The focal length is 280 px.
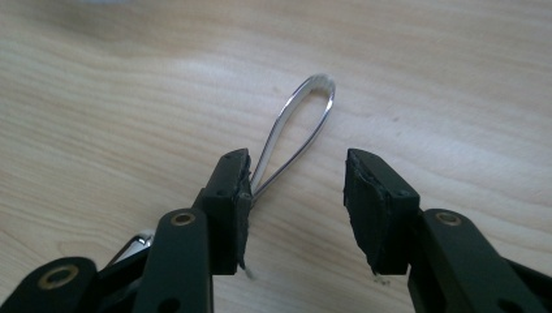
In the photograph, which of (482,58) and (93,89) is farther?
(93,89)

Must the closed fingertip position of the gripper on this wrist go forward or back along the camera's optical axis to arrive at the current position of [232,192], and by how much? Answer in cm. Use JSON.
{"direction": "back", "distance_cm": 3.8}

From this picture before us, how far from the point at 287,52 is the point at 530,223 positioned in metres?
0.149

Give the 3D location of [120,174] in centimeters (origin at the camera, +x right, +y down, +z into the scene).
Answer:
(-9.1, 1.1, 16.6)

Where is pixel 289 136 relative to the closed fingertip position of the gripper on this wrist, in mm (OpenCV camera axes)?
(-1, -17, 42)

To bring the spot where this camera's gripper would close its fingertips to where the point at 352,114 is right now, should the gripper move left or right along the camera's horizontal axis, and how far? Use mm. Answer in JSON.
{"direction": "right", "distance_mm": 32}

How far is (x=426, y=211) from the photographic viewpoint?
0.071m

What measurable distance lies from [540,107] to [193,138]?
0.589 feet

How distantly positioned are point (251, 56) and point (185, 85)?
0.042 meters

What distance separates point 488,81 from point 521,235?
7.7cm

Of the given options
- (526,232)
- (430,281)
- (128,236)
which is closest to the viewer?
(430,281)

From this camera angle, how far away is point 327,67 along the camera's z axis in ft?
0.507

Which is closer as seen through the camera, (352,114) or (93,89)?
(352,114)

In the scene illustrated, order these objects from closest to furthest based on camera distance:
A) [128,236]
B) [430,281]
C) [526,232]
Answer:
1. [430,281]
2. [526,232]
3. [128,236]

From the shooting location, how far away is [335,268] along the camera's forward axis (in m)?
0.145

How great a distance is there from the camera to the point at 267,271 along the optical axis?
0.490 feet

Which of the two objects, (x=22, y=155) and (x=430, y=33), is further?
(x=22, y=155)

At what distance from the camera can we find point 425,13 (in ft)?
0.492

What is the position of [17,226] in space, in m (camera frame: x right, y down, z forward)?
(-0.157, 0.043, 0.172)

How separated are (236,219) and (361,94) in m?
0.108

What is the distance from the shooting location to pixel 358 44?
153mm

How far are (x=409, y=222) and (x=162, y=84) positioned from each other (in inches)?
5.94

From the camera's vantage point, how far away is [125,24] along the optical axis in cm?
17.4

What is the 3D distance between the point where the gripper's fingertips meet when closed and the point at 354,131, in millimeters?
54

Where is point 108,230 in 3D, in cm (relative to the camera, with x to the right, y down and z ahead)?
(-9.7, 4.3, 16.4)

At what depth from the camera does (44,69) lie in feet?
0.587

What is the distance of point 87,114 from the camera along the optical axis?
0.564ft
